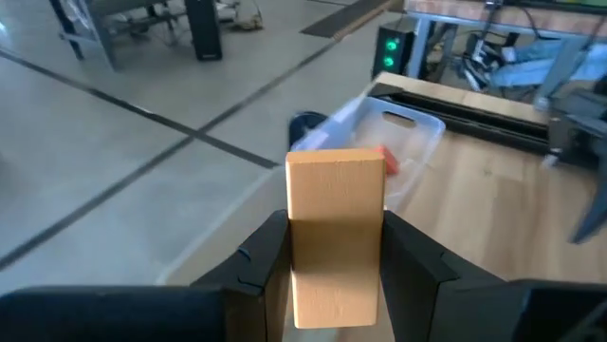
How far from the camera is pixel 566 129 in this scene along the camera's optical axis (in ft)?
1.665

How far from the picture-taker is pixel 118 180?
177.9 cm

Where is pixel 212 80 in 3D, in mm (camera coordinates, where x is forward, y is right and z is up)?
(2884, -873, 879)

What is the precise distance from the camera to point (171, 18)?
11.716ft

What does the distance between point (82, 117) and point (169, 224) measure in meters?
1.502

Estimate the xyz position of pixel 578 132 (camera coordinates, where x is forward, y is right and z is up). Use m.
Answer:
(0.491, 0.441, 0.067)

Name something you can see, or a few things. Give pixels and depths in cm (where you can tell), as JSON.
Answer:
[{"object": "plain wood bar", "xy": [337, 233], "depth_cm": 10.0}, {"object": "clear bin", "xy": [403, 142]}]

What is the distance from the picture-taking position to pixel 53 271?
131.6cm

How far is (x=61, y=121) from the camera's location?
7.567ft

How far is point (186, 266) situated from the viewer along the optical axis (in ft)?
0.886

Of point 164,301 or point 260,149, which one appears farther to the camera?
point 260,149

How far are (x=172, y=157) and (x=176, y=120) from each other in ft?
1.612

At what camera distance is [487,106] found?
0.611 m

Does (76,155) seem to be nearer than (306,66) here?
Yes

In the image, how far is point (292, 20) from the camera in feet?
14.226

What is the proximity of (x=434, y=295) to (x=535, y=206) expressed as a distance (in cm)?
46.4

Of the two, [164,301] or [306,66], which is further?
[306,66]

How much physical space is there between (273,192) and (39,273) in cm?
151.3
